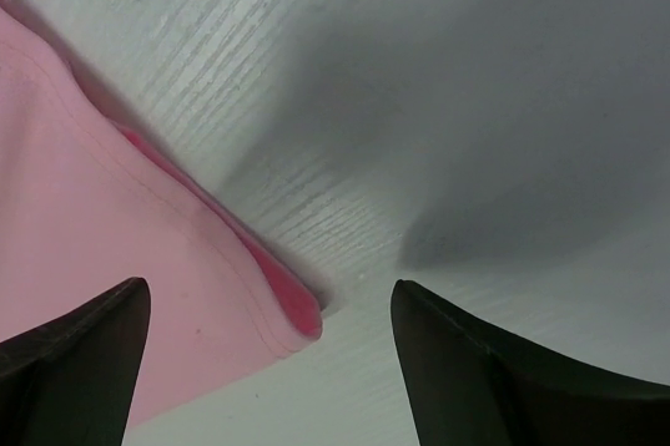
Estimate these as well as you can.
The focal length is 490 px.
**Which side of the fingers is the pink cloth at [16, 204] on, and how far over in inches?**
3.7 in to the left

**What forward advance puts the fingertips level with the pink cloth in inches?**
1.7 in

